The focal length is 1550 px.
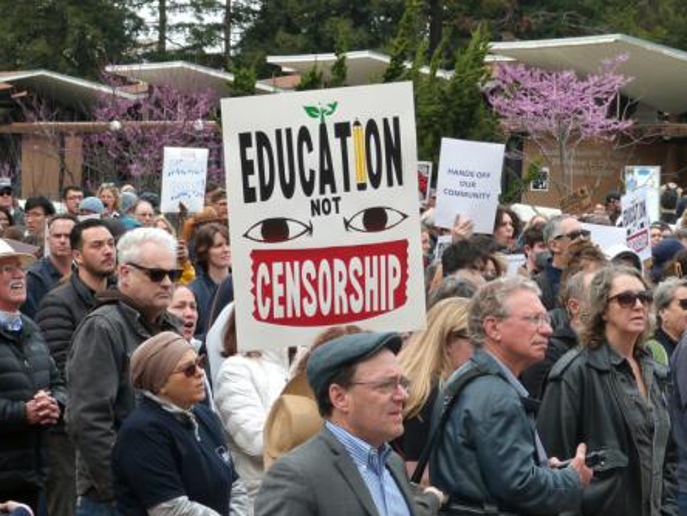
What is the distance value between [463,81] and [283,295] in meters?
23.8

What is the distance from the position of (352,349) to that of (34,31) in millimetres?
59908

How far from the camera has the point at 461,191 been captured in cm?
1353

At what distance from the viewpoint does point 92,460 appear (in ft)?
22.1

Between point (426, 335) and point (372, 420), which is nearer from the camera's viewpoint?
point (372, 420)

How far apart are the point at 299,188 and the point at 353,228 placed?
0.87ft

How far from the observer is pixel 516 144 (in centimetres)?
4500

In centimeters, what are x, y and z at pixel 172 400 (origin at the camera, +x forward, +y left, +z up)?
(590, 65, -54)

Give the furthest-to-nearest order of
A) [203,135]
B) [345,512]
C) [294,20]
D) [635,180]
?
[294,20], [203,135], [635,180], [345,512]

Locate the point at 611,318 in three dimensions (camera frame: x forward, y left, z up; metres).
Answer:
(6.72, -1.17, -0.26)

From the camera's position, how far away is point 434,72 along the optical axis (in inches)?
1176

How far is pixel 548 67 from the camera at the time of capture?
43771mm

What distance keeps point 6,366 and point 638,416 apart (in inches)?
116

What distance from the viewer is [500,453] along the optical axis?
17.5 feet

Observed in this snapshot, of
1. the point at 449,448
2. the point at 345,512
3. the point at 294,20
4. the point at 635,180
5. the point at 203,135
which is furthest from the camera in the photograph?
the point at 294,20

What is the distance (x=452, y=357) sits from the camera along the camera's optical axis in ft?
20.8

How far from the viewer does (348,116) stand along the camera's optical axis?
6.11 metres

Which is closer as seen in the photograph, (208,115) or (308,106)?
(308,106)

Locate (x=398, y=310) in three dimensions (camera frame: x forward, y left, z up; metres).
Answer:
(6.03, -0.21, -0.20)

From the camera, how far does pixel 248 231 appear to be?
598 centimetres

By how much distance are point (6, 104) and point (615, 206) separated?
90.9 feet

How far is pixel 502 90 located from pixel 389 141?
3967 cm
